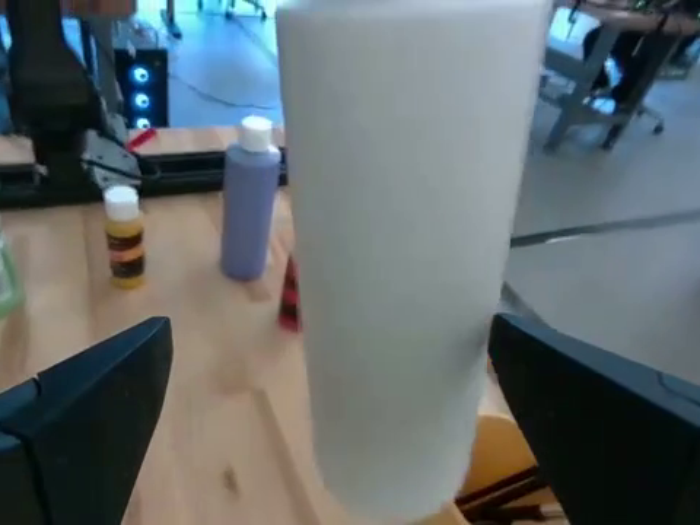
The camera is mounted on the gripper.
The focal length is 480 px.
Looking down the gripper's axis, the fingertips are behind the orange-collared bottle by 303 millimetres.
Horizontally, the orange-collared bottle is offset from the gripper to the left.
